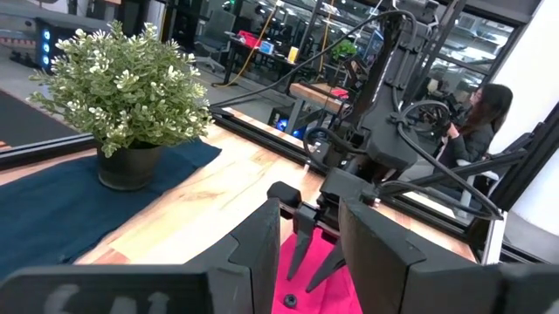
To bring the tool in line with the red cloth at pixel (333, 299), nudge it right.
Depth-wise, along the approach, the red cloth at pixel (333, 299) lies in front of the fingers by 7.3 in.
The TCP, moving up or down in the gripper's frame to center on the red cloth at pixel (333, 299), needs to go 9.5 in down.
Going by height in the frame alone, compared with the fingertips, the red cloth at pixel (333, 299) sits lower.
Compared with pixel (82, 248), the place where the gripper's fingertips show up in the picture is higher.
